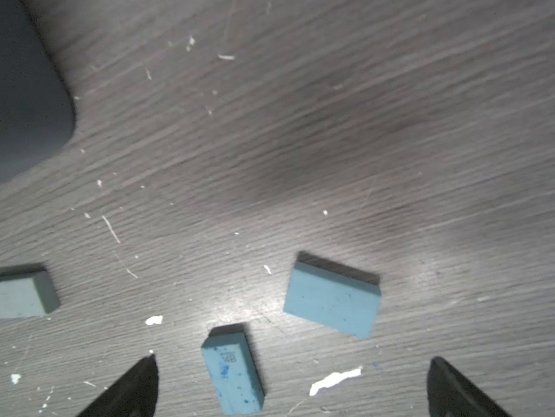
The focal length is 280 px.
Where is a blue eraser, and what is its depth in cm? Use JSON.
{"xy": [334, 300], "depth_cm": 13.7}
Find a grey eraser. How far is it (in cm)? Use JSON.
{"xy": [18, 296], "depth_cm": 17.7}
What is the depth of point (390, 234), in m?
0.133
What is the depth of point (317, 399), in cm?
16.2
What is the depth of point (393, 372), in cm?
14.9
